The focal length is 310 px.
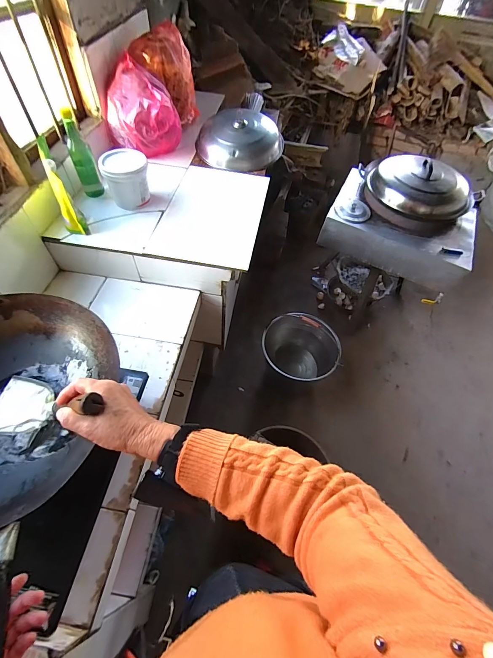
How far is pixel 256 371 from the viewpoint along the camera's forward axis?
1.58 meters

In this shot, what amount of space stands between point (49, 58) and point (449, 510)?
6.890 ft

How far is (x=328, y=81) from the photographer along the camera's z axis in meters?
2.07

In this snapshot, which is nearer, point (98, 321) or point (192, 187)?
point (98, 321)

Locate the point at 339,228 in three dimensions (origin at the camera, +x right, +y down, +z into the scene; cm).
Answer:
(37.7, -40.6, 123.7)

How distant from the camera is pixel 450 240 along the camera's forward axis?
1.23 meters

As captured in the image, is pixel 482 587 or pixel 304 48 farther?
pixel 304 48

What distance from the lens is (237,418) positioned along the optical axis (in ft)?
4.62

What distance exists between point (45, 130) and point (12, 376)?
78.0 centimetres

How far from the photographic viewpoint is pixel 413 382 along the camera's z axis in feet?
5.13

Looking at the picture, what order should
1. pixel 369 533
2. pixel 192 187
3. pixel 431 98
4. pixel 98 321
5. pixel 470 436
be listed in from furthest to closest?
pixel 431 98, pixel 470 436, pixel 192 187, pixel 98 321, pixel 369 533

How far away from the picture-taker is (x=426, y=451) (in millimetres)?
1370

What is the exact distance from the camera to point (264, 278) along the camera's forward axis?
6.060 feet

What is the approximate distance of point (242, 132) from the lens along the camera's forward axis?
45.56 inches

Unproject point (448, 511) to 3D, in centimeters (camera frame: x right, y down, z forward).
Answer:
(82.9, 74.9, 126.0)

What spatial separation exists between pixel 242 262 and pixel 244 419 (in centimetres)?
81.3

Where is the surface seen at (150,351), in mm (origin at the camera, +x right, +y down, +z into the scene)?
(-260, 60, 831)

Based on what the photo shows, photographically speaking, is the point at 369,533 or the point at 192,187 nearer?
the point at 369,533

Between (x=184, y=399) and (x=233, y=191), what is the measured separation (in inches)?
29.46

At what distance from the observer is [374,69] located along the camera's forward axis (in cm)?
198.3

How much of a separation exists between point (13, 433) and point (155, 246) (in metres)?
0.57

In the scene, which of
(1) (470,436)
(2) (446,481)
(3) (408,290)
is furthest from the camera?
(3) (408,290)

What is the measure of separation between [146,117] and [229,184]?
0.34 meters
